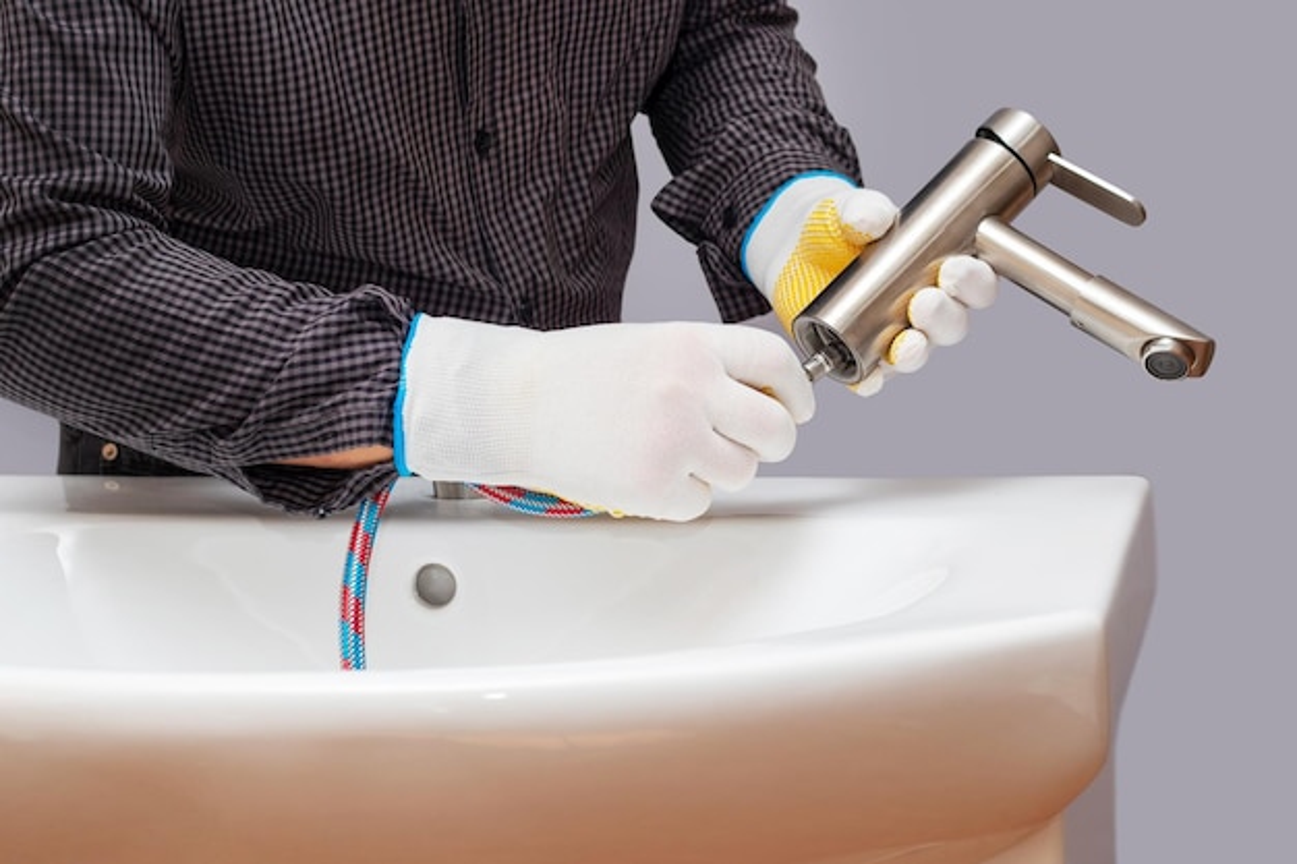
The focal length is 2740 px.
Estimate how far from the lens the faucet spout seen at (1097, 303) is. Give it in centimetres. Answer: About 127.3 centimetres.
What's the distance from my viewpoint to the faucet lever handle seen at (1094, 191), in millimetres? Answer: Its depth is about 1344 millimetres.
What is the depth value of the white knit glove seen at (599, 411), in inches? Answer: 47.6 inches.
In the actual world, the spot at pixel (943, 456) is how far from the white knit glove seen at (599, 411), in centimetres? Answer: I get 56.7 centimetres.
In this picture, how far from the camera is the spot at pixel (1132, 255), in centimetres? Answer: 165.8 centimetres, roughly.
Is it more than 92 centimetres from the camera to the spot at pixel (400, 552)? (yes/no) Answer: Yes
